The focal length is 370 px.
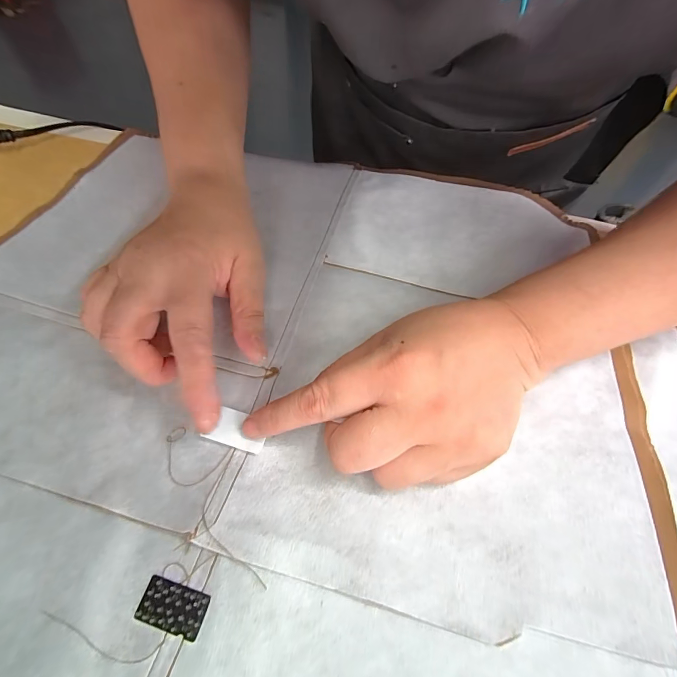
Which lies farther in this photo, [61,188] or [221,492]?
[61,188]

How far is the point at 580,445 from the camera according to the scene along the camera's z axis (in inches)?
7.70

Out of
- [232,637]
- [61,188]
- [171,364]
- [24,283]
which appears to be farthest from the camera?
[61,188]

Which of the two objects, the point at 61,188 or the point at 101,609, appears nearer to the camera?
the point at 101,609

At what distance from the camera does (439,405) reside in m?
0.15

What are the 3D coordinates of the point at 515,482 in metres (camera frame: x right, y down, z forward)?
(0.091, 0.074, 0.187)

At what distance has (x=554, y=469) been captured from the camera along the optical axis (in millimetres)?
189

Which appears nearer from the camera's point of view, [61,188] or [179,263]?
[179,263]

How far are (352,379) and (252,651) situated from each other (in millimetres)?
115

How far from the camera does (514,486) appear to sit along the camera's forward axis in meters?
0.19

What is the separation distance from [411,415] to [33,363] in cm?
21.6

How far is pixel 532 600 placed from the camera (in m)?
0.16

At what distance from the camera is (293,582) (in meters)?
0.16

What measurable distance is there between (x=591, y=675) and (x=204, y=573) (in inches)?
6.44

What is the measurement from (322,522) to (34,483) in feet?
0.47

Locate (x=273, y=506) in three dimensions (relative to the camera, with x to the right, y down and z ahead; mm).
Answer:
(-31, 81, 176)

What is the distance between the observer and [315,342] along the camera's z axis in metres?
0.23

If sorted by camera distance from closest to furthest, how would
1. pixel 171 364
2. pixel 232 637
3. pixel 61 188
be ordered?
1. pixel 232 637
2. pixel 171 364
3. pixel 61 188

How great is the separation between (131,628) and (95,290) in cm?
15.8

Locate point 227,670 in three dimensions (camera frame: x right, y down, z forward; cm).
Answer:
(-4.3, 12.9, 14.3)

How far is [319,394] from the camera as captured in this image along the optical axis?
16.8 cm

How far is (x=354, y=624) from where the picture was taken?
151 mm

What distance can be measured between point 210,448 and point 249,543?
0.05 metres
